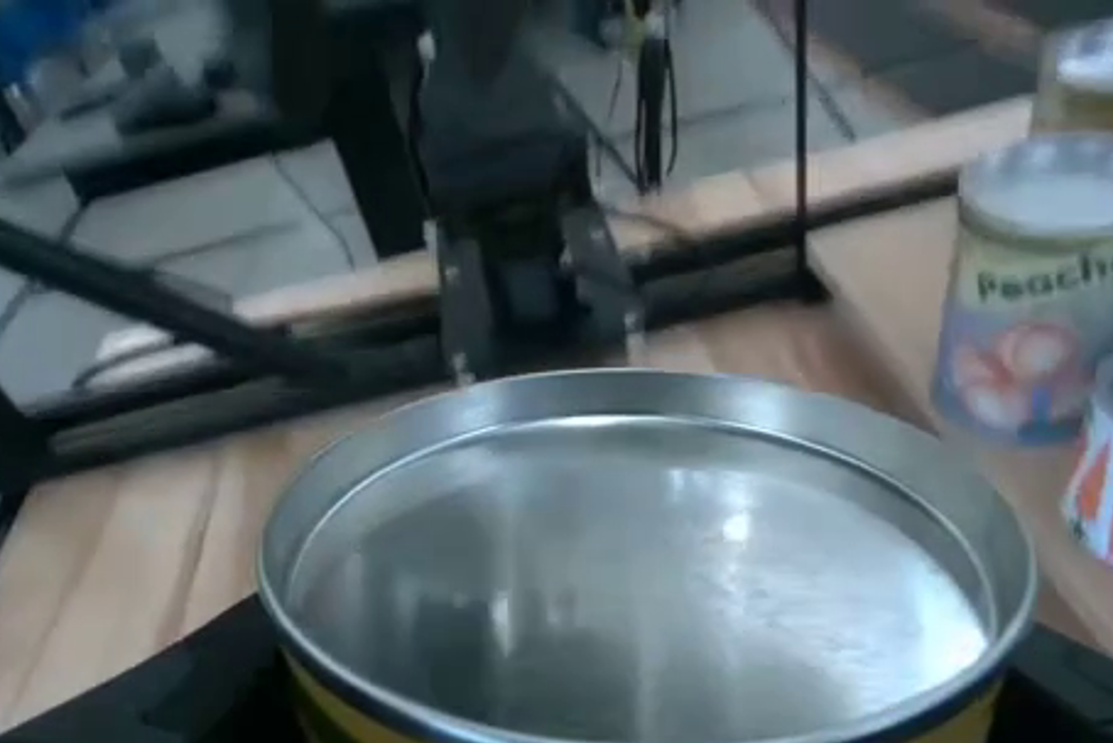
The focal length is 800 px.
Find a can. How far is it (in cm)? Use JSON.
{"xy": [1072, 197], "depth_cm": 27.1}
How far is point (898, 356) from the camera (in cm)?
37.6
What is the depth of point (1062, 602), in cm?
28.2
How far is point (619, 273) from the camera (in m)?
0.505
